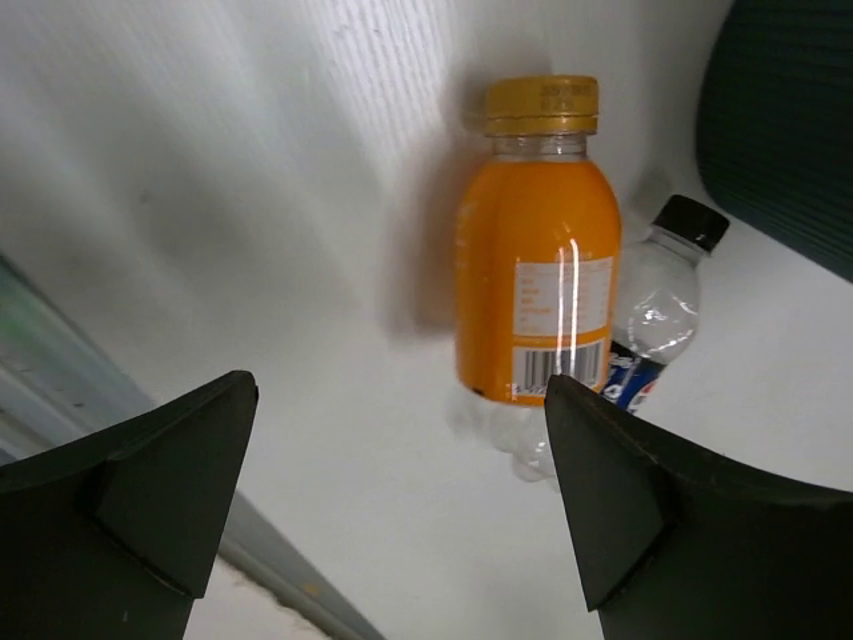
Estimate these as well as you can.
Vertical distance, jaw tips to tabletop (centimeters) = 8
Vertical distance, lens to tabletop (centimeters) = 19
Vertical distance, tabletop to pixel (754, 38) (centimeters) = 2
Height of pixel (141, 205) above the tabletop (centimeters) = 0
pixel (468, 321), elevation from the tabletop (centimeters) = 4
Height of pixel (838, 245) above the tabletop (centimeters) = 8
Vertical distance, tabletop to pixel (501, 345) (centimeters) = 6
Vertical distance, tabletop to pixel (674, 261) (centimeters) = 4
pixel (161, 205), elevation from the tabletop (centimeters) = 0
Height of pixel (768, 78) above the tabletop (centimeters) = 3
